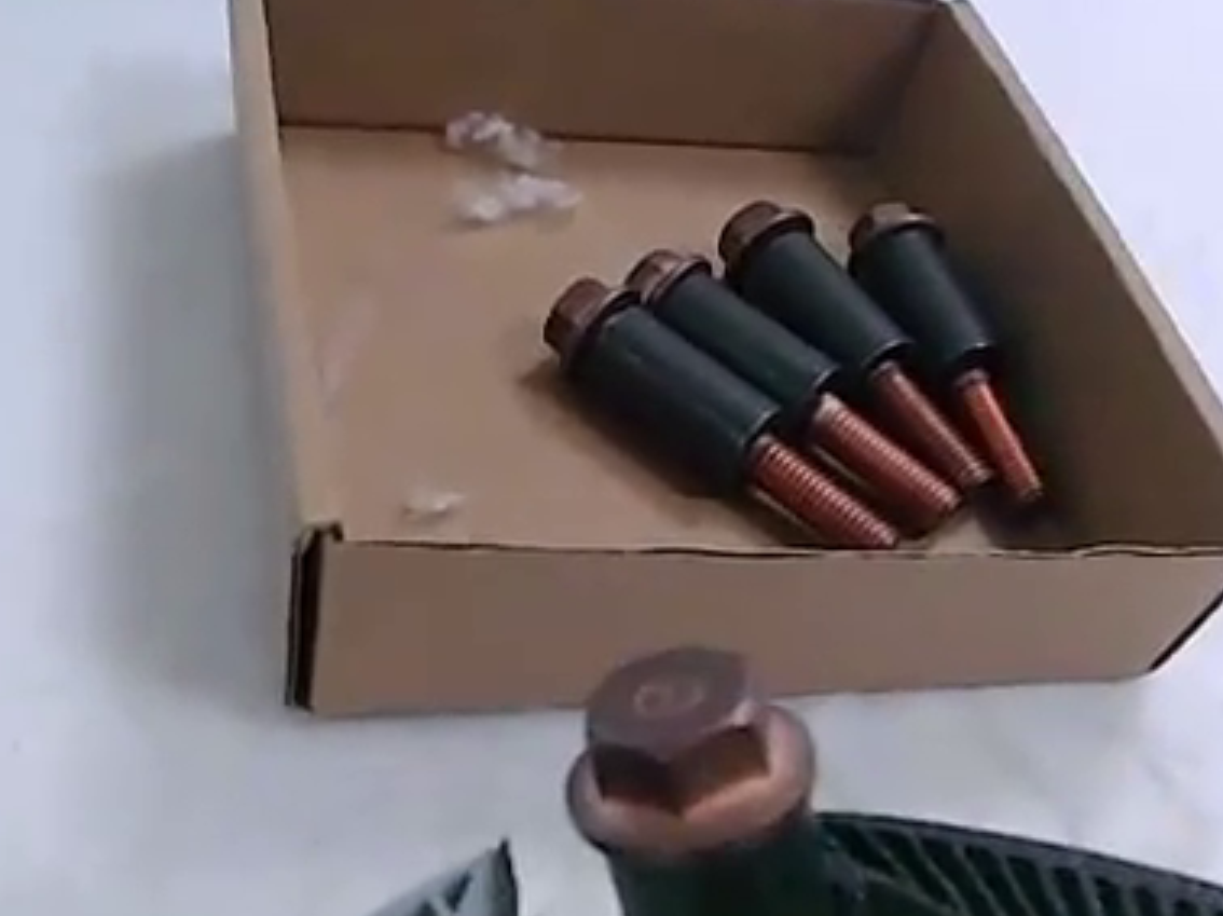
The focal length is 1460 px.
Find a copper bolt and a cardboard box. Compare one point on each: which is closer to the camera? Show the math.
Copper bolt: pixel (920, 425), depth: about 29.5 cm
Cardboard box: pixel (700, 92), depth: about 35.0 cm
Depths: 29.5 < 35.0
Closer to the camera: copper bolt
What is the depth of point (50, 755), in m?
0.23
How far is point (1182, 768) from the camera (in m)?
0.26
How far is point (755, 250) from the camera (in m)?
0.31
